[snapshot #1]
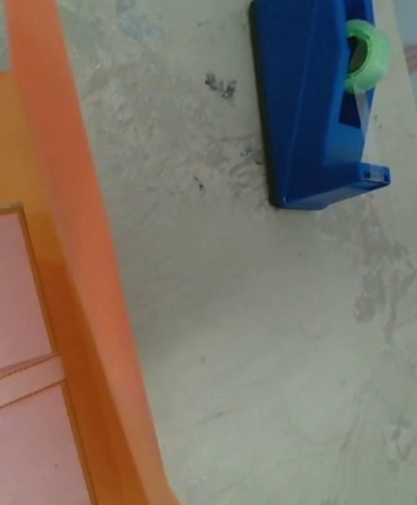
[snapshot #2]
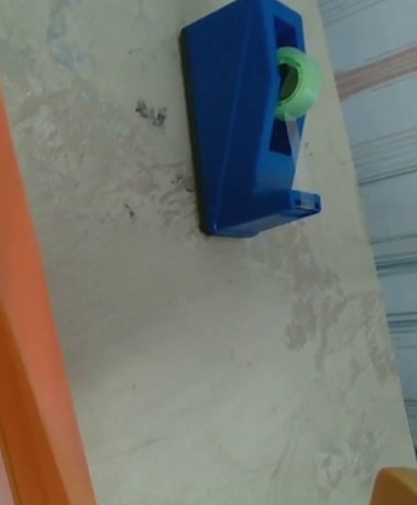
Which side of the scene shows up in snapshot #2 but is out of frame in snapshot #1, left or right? Right
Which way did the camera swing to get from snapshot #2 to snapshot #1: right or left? Left
